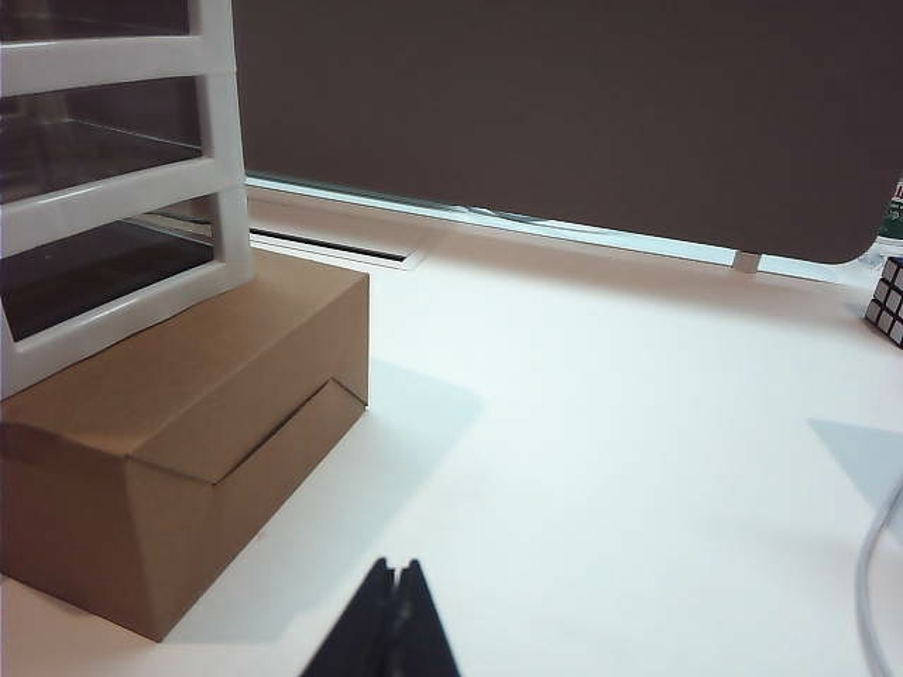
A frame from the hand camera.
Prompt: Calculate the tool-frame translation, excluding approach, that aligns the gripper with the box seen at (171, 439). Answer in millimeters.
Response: 95 millimeters to the left and 68 millimeters down

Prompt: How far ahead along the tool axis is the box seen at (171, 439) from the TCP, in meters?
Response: About 0.111 meters

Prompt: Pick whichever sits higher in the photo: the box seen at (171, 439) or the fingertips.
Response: The box seen at (171, 439)

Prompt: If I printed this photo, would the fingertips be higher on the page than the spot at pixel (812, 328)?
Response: No

